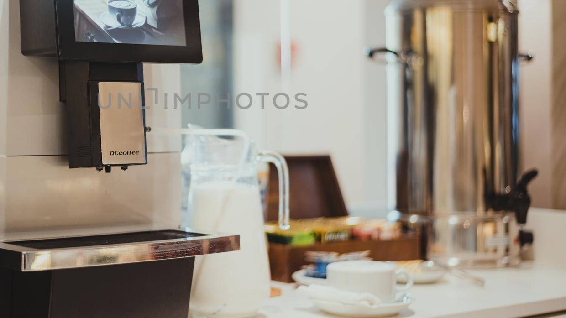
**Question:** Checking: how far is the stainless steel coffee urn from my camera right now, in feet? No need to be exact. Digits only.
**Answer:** 7

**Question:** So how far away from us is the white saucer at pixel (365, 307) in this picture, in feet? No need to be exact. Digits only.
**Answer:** 6

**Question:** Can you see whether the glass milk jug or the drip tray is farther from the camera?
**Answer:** glass milk jug

